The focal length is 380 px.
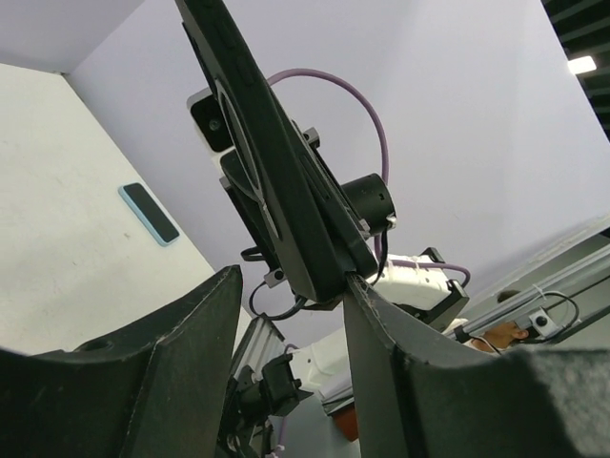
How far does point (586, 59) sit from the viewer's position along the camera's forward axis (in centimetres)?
251.0

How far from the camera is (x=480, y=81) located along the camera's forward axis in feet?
2.724

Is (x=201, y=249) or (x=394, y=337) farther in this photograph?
(x=201, y=249)

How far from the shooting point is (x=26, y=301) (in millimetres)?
464

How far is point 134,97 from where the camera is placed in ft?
2.834

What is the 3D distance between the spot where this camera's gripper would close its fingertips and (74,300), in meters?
0.499

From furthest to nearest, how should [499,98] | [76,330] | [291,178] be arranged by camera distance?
[499,98] > [76,330] > [291,178]

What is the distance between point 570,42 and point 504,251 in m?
2.508

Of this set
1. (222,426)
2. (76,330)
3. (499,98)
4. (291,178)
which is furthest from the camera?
(499,98)

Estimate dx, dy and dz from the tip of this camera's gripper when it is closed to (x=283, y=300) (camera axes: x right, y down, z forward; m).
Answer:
(-0.045, 0.154, 0.813)

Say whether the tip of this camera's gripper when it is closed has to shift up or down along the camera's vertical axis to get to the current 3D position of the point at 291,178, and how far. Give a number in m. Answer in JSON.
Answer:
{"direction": "up", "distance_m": 0.036}

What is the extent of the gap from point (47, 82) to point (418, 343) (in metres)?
0.932

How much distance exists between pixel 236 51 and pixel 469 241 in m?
0.912

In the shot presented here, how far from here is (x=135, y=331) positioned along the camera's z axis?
0.274ft

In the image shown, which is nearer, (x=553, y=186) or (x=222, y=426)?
(x=222, y=426)

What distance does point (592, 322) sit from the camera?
69.8cm

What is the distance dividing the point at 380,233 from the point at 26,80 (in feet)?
2.452

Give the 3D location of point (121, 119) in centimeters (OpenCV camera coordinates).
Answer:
(-42.8, -26.8, 87.8)

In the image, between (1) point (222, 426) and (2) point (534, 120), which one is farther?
(2) point (534, 120)

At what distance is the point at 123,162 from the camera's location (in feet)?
2.709

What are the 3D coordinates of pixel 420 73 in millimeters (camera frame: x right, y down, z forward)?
(262, -354, 829)

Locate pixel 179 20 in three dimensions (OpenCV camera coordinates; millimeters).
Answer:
(-271, -467, 815)

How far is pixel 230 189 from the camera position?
0.880 feet

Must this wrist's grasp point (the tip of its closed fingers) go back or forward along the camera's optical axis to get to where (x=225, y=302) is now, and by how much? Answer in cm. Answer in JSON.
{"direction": "back", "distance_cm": 2.5}

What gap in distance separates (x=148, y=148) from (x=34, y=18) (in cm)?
31.1

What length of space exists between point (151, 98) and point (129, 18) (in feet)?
0.569

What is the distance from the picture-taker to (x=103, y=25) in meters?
0.794
